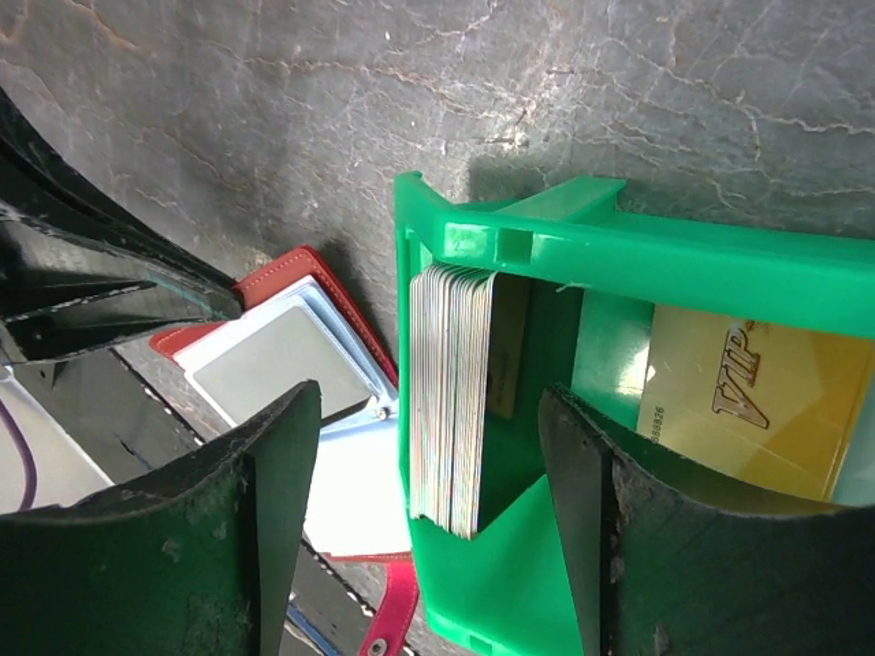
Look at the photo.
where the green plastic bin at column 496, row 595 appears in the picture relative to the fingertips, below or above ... Below.
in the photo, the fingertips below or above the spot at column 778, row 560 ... Above.
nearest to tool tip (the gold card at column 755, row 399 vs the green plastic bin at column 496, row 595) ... The green plastic bin.
